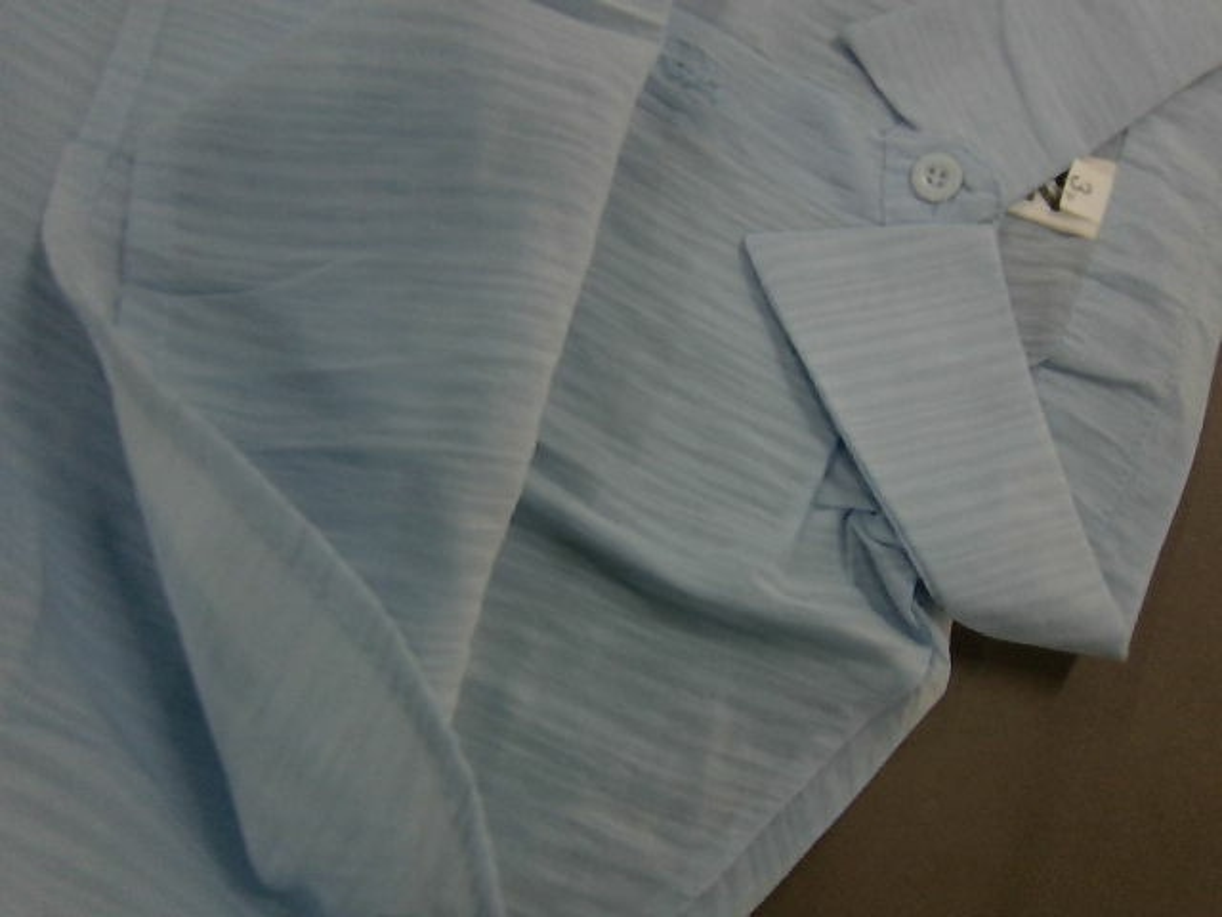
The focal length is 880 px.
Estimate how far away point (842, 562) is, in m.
0.197
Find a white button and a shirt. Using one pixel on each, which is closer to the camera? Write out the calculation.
White button: pixel (936, 176), depth ≈ 22.1 cm
Shirt: pixel (541, 402), depth ≈ 18.9 cm
Comparison: 18.9 < 22.1
Closer to the camera: shirt
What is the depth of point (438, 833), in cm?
16.4
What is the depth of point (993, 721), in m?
0.195
